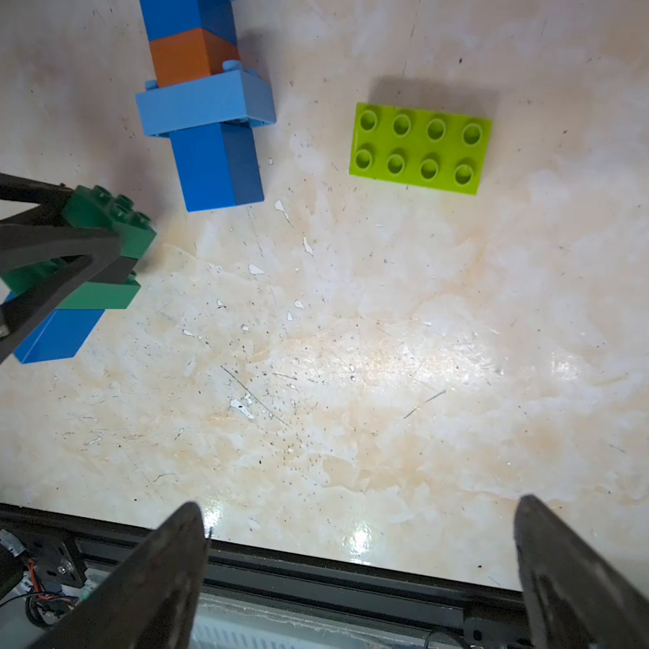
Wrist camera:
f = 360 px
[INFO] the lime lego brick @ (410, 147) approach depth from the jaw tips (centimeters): 13
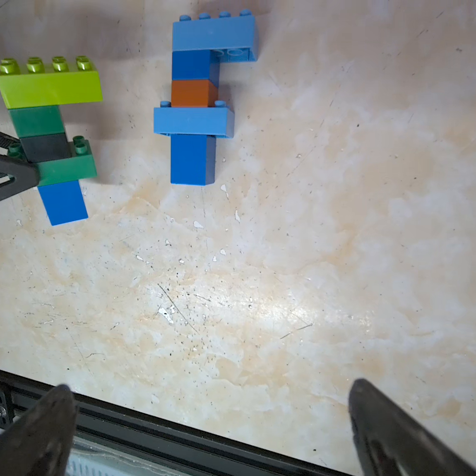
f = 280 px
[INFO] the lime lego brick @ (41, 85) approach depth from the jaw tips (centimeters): 16
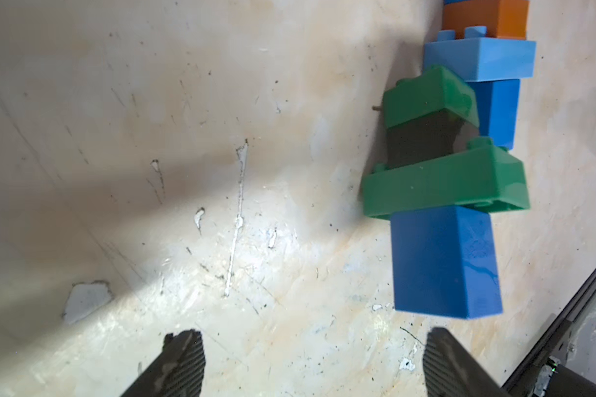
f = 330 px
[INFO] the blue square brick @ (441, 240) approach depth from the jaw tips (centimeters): 4
